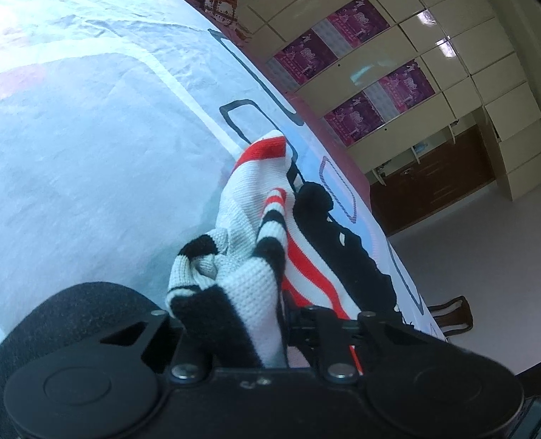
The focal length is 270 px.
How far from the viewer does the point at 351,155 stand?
2488mm

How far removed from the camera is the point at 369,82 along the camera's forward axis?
6.719 ft

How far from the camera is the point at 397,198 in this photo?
3084 mm

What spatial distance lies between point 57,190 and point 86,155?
29 millimetres

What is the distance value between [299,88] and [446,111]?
1.45m

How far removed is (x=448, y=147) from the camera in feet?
8.33

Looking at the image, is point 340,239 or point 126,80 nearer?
point 126,80

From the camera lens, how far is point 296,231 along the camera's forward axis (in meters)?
0.21

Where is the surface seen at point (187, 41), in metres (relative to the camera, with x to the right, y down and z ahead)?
(-0.105, -0.233, 0.273)

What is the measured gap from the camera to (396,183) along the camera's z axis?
2973mm

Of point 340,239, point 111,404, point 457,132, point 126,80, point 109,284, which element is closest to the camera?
point 111,404

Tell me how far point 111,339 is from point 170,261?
0.203ft

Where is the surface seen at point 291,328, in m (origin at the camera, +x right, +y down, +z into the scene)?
(0.008, 0.043, 0.097)

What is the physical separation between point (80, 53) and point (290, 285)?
23.3 centimetres

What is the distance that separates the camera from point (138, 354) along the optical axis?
0.06 metres

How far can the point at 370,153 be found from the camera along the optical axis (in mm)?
2444

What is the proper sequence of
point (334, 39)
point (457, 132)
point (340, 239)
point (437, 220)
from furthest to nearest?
point (437, 220) > point (457, 132) > point (334, 39) > point (340, 239)

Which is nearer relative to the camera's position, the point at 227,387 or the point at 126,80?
the point at 227,387

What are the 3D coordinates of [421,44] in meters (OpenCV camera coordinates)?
(1.355, -1.595, 1.684)

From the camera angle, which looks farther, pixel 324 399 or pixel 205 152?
pixel 205 152

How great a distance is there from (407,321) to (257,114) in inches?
17.24

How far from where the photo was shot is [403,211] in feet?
10.38

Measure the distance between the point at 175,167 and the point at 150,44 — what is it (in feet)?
0.54
